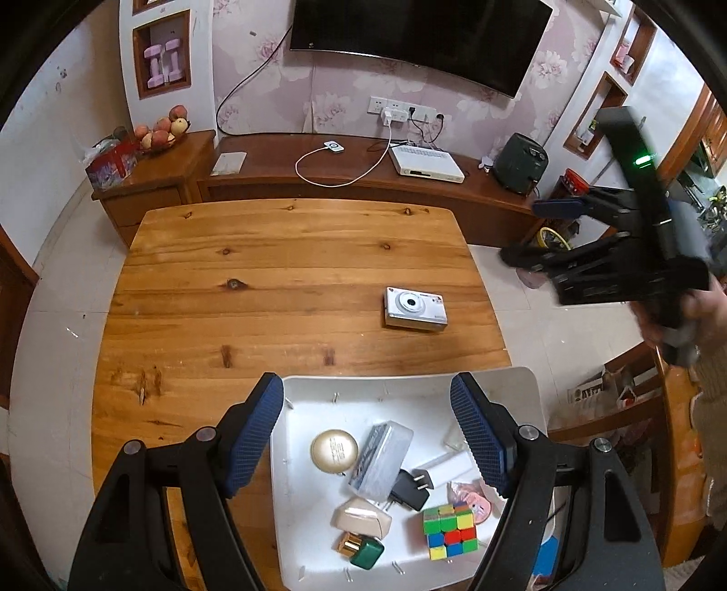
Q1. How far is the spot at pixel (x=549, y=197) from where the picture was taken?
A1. about 50.0 in

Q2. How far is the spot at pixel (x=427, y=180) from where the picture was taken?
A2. about 42.0 in

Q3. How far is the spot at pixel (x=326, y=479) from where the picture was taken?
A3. about 10.4 in

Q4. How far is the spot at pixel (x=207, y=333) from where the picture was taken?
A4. about 12.6 in

